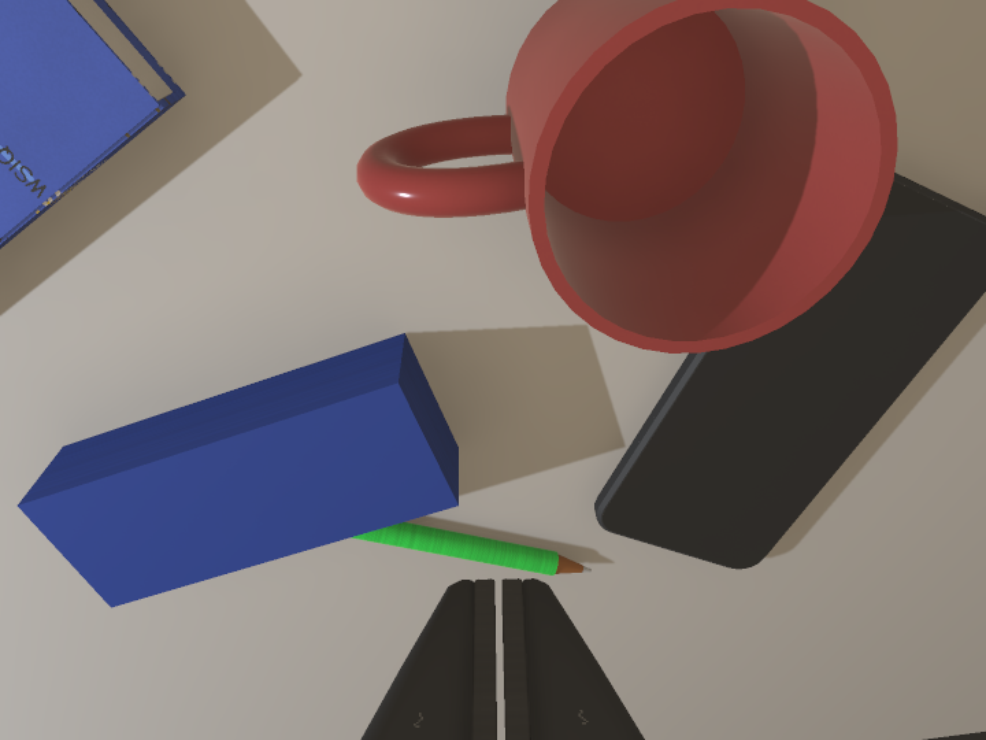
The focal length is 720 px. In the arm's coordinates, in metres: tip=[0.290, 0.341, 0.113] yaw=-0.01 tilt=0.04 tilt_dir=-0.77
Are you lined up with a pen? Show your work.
Pen: pixel (474, 548)
Spot straight below the gripper: (474, 194)
Error right in the picture ≈ -0.005 m
Error up in the picture ≈ -0.135 m
Picture right, in the arm's axes = (cos(yaw), sin(yaw)) = (cos(-0.01), sin(-0.01)) = (1.000, -0.010)
Picture up, in the arm's axes = (-sin(yaw), cos(yaw)) = (0.010, 1.000)
Move = error right * picture right + error up * picture up = -0.005 * (1.000, -0.010) + (-0.135) * (0.010, 1.000) = (-0.006, -0.135) m
New position = tip + move = (0.290, 0.341) + (-0.006, -0.135) = (0.284, 0.206) m
Distance to move = sqrt((-0.006)^2 + (-0.135)^2) = 0.135 m
Lined up (within 0.02 m)? 0.135 >= 0.02, so no
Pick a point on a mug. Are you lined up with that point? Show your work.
Mug: pixel (671, 163)
Spot straight below the gripper: (474, 194)
Error right in the picture ≈ 0.057 m
Error up in the picture ≈ 0.009 m
Picture right, in the arm's axes = (cos(yaw), sin(yaw)) = (cos(-0.01), sin(-0.01)) = (1.000, -0.010)
Picture up, in the arm's axes = (-sin(yaw), cos(yaw)) = (0.010, 1.000)
Move = error right * picture right + error up * picture up = 0.057 * (1.000, -0.010) + 0.009 * (0.010, 1.000) = (0.057, 0.008) m
New position = tip + move = (0.290, 0.341) + (0.057, 0.008) = (0.347, 0.349) m
Distance to move = sqrt(0.057^2 + 0.008^2) = 0.058 m
Lined up (within 0.02 m)? 0.058 >= 0.02, so no
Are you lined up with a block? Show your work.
Block: pixel (251, 474)
Spot straight below the gripper: (474, 194)
Error right in the picture ≈ -0.073 m
Error up in the picture ≈ -0.078 m
Picture right, in the arm's axes = (cos(yaw), sin(yaw)) = (cos(-0.01), sin(-0.01)) = (1.000, -0.010)
Picture up, in the arm's axes = (-sin(yaw), cos(yaw)) = (0.010, 1.000)
Move = error right * picture right + error up * picture up = -0.073 * (1.000, -0.010) + (-0.078) * (0.010, 1.000) = (-0.074, -0.077) m
New position = tip + move = (0.290, 0.341) + (-0.074, -0.077) = (0.216, 0.264) m
Distance to move = sqrt((-0.074)^2 + (-0.077)^2) = 0.107 m
Lined up (within 0.02 m)? 0.107 >= 0.02, so no
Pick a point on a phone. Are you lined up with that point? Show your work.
Phone: pixel (797, 392)
Spot straight below the gripper: (474, 194)
Error right in the picture ≈ 0.108 m
Error up in the picture ≈ -0.069 m
Picture right, in the arm's axes = (cos(yaw), sin(yaw)) = (cos(-0.01), sin(-0.01)) = (1.000, -0.010)
Picture up, in the arm's axes = (-sin(yaw), cos(yaw)) = (0.010, 1.000)
Move = error right * picture right + error up * picture up = 0.108 * (1.000, -0.010) + (-0.069) * (0.010, 1.000) = (0.107, -0.070) m
New position = tip + move = (0.290, 0.341) + (0.107, -0.070) = (0.397, 0.271) m
Distance to move = sqrt(0.107^2 + (-0.070)^2) = 0.128 m
Lined up (within 0.02 m)? 0.128 >= 0.02, so no
